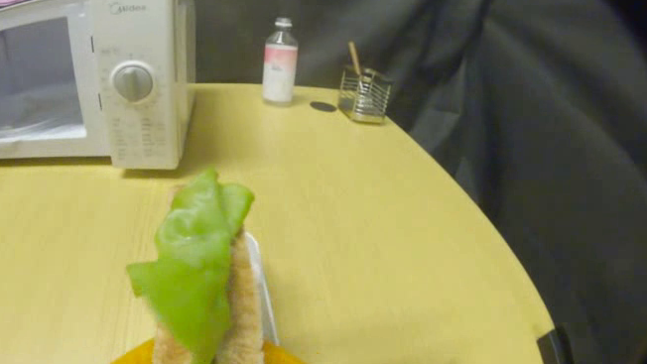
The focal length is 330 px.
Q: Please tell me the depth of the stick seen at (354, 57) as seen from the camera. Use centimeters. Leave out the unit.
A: 65
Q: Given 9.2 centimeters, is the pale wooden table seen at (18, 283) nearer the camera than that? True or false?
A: False.
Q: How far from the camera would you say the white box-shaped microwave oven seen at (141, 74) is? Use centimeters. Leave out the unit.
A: 27
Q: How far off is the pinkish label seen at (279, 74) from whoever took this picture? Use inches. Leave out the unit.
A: 22
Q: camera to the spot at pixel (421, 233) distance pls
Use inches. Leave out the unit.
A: 15
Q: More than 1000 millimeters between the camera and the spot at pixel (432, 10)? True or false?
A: False.
